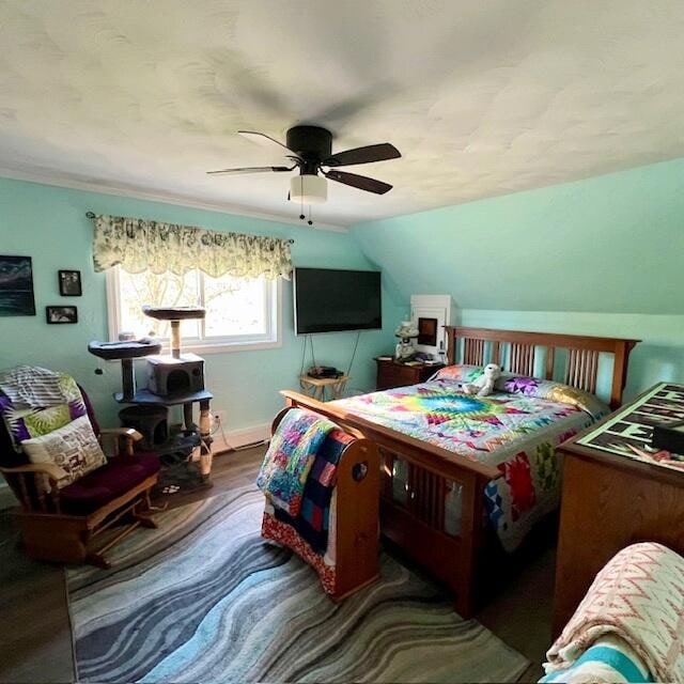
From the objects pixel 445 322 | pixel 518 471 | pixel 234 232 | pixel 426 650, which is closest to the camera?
pixel 426 650

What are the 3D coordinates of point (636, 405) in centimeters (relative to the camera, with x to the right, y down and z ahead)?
(155, 33, 201)

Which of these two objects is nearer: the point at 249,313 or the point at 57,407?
the point at 57,407

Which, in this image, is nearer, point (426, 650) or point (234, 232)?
point (426, 650)

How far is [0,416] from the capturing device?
2.08 m

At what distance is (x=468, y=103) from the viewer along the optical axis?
5.27 ft

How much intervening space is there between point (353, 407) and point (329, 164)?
171 centimetres

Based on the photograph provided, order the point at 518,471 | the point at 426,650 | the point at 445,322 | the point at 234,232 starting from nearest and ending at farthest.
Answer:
1. the point at 426,650
2. the point at 518,471
3. the point at 234,232
4. the point at 445,322

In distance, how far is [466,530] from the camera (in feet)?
5.75

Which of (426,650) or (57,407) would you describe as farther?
(57,407)

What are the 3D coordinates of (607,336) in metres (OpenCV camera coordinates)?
(2.31, -0.05, 3.33)

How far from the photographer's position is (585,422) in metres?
2.75

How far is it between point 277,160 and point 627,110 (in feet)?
5.69

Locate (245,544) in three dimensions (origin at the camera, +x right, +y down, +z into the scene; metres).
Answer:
(-0.58, 1.22, 2.30)

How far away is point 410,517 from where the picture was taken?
6.79 ft

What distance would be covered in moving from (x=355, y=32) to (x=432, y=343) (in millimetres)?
3664

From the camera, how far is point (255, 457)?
11.6 feet

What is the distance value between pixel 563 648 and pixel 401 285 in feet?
13.2

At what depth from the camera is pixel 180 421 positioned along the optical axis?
11.2 ft

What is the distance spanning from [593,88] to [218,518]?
302 centimetres

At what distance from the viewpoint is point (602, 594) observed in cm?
98

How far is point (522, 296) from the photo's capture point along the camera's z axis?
3.71m

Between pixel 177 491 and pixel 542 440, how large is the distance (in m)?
2.59
